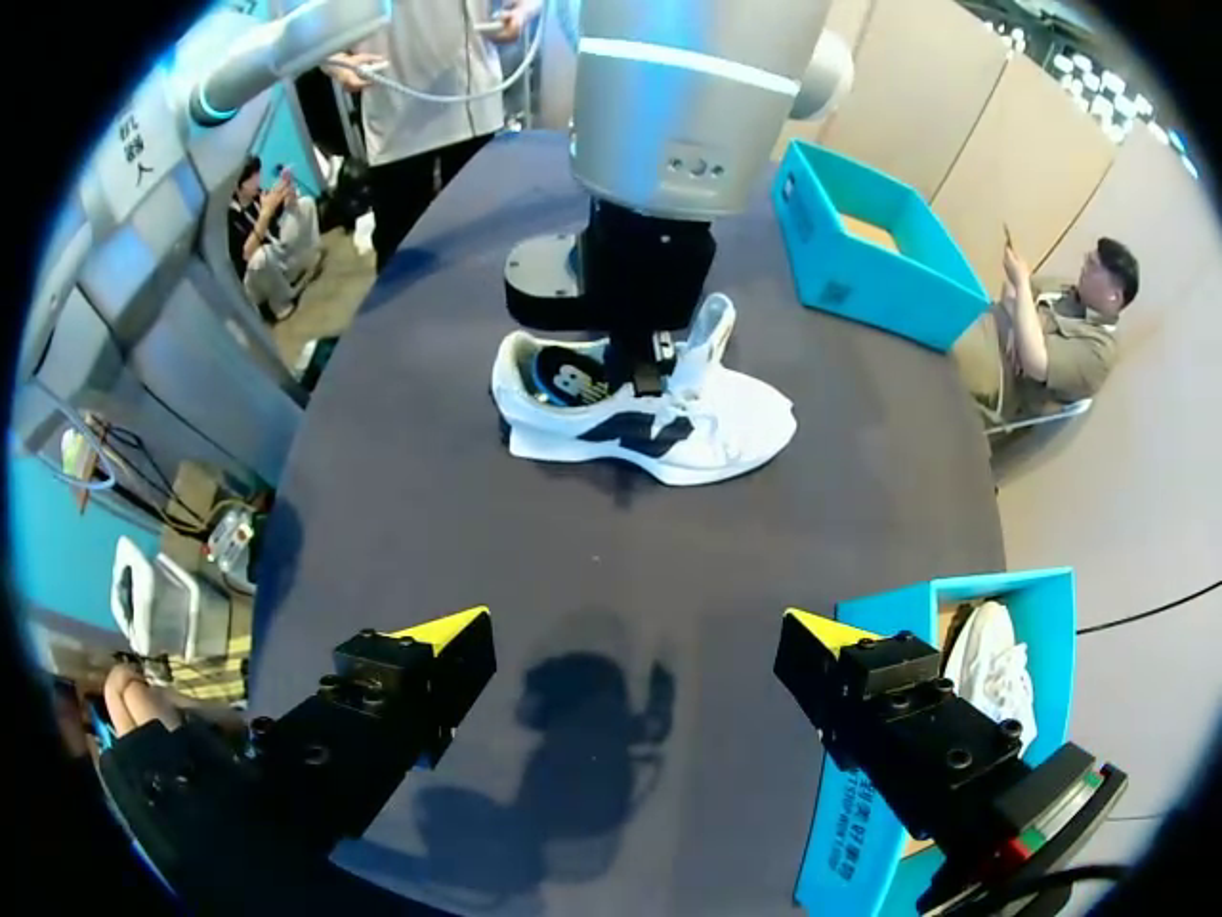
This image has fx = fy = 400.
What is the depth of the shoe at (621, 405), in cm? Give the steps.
Real size ≈ 24.3 cm
Edges: (508, 427), (758, 380)
Size in pixels = √((758 - 508)² + (427 - 380)²) = 254 px
Distance from the camera = focal length · real size / size in pixels = 400 · 24.3 / 254 = 38.3 cm
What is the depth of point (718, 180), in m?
0.136
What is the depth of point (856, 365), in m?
0.483
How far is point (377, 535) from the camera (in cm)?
34.1
